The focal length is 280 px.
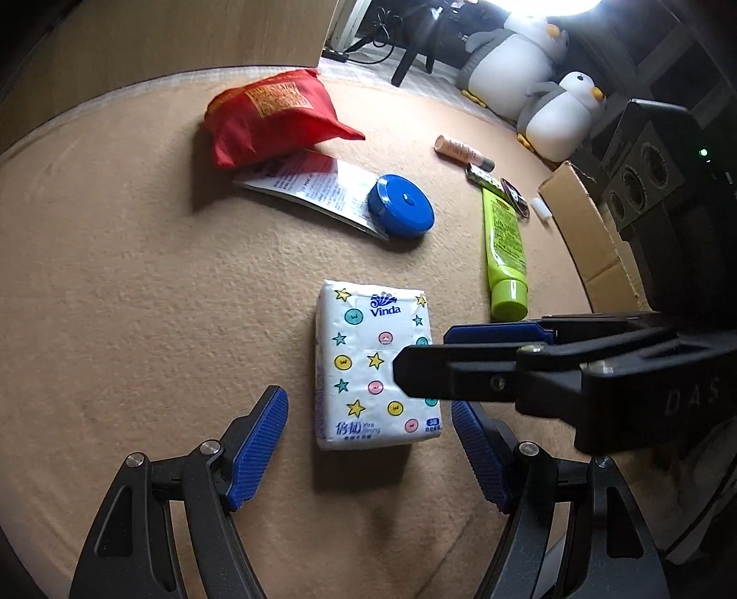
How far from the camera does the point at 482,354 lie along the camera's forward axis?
0.08 m

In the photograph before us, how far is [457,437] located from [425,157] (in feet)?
0.79

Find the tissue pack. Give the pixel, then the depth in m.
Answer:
(376,364), 0.119 m

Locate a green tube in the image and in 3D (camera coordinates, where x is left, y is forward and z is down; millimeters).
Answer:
(505, 249), at (-110, 210, -53)

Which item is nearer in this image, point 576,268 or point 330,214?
point 330,214

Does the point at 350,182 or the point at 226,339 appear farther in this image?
the point at 350,182

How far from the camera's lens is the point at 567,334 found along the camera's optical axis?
0.09 m

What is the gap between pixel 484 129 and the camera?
34.3 centimetres

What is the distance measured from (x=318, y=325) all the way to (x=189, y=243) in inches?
3.62

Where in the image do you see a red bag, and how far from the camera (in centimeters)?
[272, 118], 13.3 centimeters

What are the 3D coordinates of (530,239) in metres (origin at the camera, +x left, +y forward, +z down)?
(-0.169, 0.257, -0.078)

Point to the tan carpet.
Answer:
(138, 300)

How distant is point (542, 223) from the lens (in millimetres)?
286

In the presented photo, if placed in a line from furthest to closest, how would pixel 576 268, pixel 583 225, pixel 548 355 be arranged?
1. pixel 576 268
2. pixel 583 225
3. pixel 548 355

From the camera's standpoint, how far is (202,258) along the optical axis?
134mm

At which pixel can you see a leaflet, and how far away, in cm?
(313,189), 16.7 cm

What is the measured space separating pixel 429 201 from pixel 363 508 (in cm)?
21.9

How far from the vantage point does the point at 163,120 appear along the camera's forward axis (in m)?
0.15

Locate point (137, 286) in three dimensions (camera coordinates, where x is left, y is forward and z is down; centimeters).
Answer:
(12.6, 11.4, -1.5)

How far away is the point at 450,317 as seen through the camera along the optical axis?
0.585 ft

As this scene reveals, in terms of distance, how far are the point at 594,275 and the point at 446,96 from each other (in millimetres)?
364

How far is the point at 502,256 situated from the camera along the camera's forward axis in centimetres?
19.8

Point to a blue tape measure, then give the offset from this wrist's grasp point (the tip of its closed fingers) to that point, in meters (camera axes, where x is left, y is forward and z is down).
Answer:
[401, 205], offset (-0.020, 0.045, -0.105)
